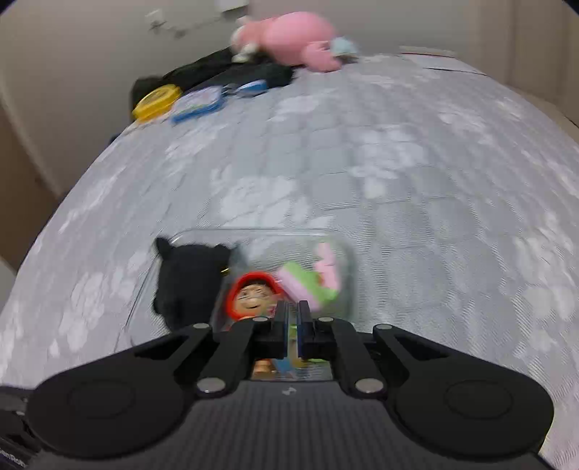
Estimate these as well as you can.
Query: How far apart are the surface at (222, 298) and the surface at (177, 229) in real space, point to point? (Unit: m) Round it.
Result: About 0.17 m.
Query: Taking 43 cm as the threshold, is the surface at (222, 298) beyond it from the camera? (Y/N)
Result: N
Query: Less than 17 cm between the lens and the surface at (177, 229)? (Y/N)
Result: N
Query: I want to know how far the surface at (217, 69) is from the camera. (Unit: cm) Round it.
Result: 76 cm or so.
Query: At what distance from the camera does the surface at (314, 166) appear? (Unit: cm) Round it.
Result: Close to 38 cm.
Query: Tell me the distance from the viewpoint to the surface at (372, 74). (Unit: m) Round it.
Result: Estimated at 0.67 m.
